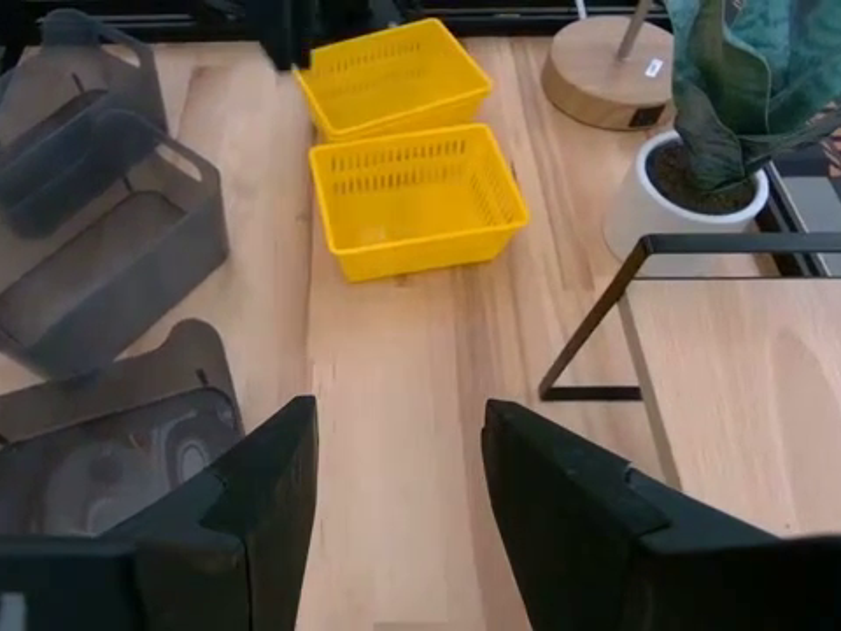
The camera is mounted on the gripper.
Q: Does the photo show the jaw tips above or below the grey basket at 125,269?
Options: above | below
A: below
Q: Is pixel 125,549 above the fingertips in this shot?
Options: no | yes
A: no
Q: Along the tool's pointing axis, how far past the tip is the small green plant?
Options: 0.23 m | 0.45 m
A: 0.23 m
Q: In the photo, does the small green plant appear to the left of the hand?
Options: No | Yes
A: No
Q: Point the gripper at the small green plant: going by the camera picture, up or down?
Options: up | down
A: up
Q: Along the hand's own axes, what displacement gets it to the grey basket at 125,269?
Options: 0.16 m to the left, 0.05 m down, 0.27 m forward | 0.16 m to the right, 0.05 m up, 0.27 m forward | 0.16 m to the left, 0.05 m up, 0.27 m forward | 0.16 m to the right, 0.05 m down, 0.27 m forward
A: 0.16 m to the left, 0.05 m down, 0.27 m forward
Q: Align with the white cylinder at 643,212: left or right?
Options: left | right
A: right
